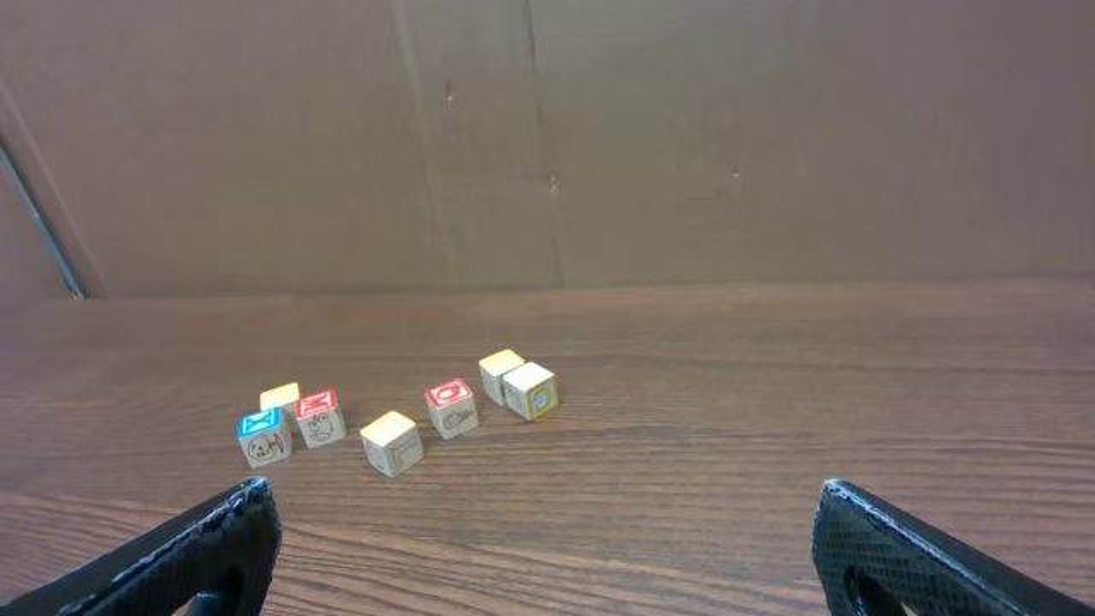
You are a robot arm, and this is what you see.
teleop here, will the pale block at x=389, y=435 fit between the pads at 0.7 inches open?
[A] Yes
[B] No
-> B
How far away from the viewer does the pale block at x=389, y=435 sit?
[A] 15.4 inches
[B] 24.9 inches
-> A
